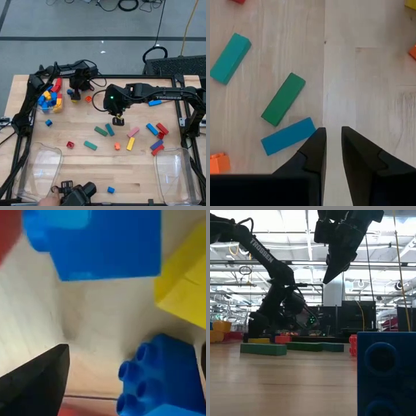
Looking at this photo, is pixel (85, 382) or the small blue brick at (162, 384) farther from where the picture was taken?
pixel (85, 382)
How far is pixel (78, 341) from me, looking through this camera? Answer in mm. Leave out the unit.
106
Could you estimate how far pixel (64, 354) is from the camera? Answer in mm. Leave out the unit.
98
Distance of pixel (126, 348) from the lens? Answer in mm. Leave out the unit.
107
Depth of pixel (132, 216) from the viewer? Answer in mm. Leave out the unit.
36
What distance separates the small blue brick at (162, 384) from pixel (140, 310)? Answer in mm. Leave out the unit.
28
